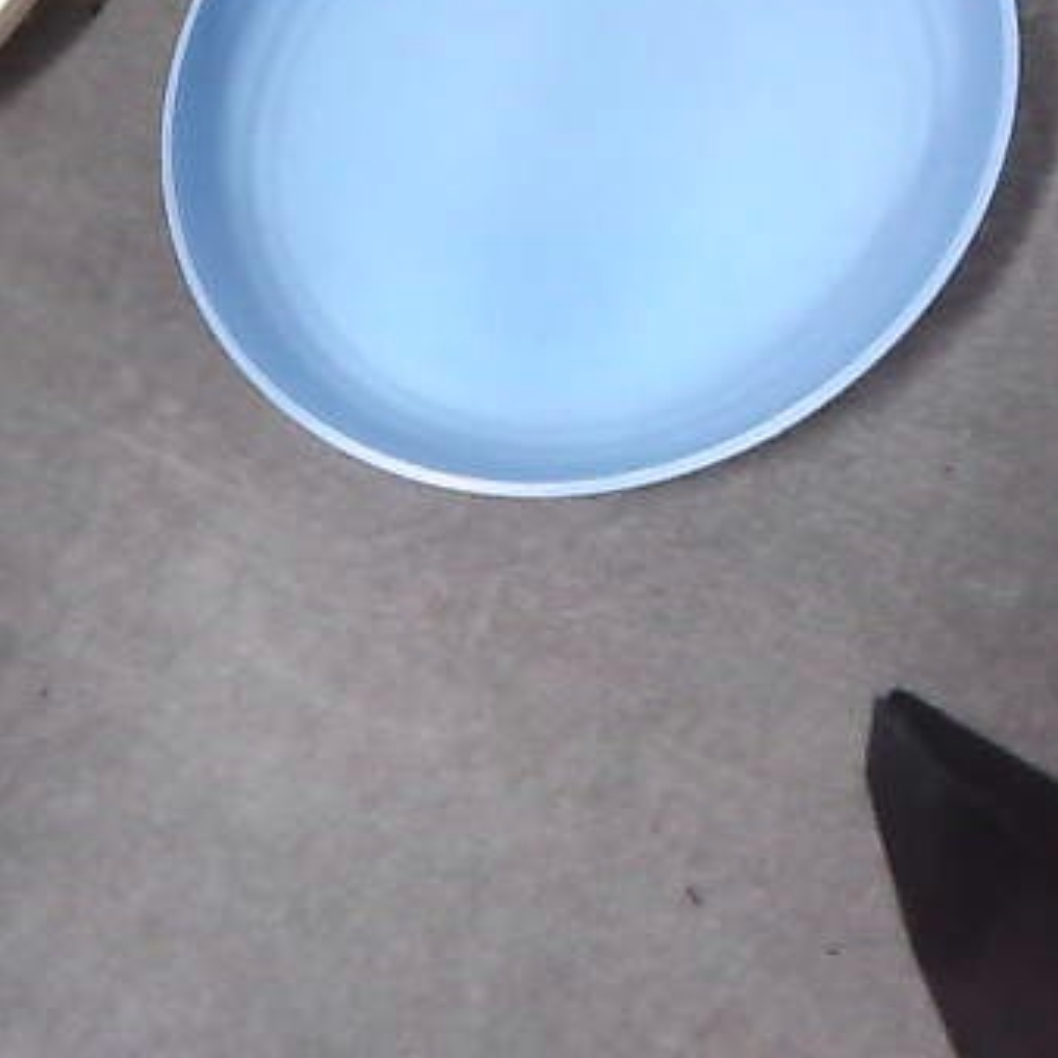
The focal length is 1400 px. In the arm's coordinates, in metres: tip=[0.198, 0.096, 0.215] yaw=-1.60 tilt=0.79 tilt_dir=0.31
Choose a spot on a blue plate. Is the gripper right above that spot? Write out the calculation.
Blue plate: pixel (591, 98)
Going straight down, the gripper lands at: (711, 863)
Error right in the picture ≈ -0.016 m
Error up in the picture ≈ 0.181 m
Picture right, in the arm's axes = (cos(yaw), sin(yaw)) = (cos(-1.60), sin(-1.60)) = (-0.029, -1.000)
Picture up, in the arm's axes = (-sin(yaw), cos(yaw)) = (1.000, -0.029)
Move = error right · picture right + error up · picture up = -0.016 · (-0.029, -1.000) + 0.181 · (1.000, -0.029) = (0.181, 0.011) m
New position = tip + move = (0.198, 0.096) + (0.181, 0.011) = (0.379, 0.107) m
Distance to move = √(0.181² + 0.011²) = 0.181 m
Lined up (within 0.02 m)? 0.181 ≥ 0.02, so no
